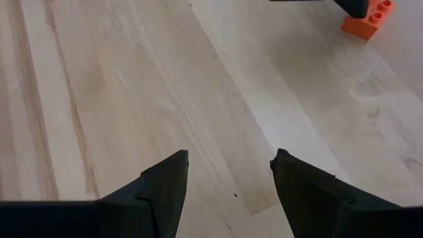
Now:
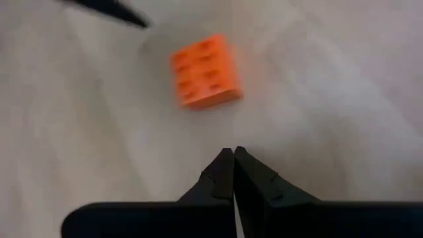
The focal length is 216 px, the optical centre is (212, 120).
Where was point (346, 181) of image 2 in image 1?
[336, 50]
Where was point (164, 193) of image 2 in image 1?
[239, 60]
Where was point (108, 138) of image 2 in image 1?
[199, 33]
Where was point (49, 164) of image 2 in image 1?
[140, 49]
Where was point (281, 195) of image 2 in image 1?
on the gripper
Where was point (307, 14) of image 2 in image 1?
out of view
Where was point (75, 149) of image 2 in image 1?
[167, 39]
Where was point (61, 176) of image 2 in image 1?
[152, 56]
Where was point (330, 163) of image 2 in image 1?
[329, 44]
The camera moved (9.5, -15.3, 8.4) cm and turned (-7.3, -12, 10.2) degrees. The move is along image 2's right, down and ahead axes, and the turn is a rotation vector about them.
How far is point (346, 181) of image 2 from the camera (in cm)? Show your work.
In image 1: (336, 50)
Lens distortion: small
Corrected for the turn = (336, 50) rotated by (7.3, 12, -10.2) degrees = (395, -27)
Parallax in y = -27 − 181 = -208 px
Pixels from centre = -27 − 120 = -147 px
Depth = (focal length × move down − pixels from centre × move ahead) / parallax = (216 × (-15.3) − (-147) × 8.4) / (-208) = (-3304.8 − (-1234.8)) / (-208) = -2070 / (-208) = 10.0 cm
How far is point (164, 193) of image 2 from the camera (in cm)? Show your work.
In image 1: (239, 60)
Lens distortion: small
Corrected for the turn = (239, 60) rotated by (7.3, 12, -10.2) degrees = (274, 17)
Parallax in y = 17 − 193 = -176 px
Pixels from centre = 17 − 120 = -103 px
Depth = (focal length × move down − pixels from centre × move ahead) / parallax = (216 × (-15.3) − (-103) × 8.4) / (-176) = (-3304.8 − (-865.2)) / (-176) = -2439.6 / (-176) = 13.9 cm
